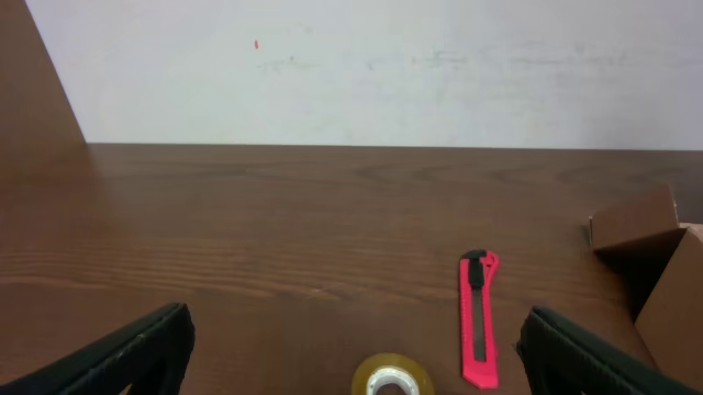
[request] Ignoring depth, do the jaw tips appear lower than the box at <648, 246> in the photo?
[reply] yes
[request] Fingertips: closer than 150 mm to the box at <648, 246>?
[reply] no
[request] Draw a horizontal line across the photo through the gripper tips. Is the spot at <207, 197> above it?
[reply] yes
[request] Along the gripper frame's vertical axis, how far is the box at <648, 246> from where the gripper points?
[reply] 94 mm down
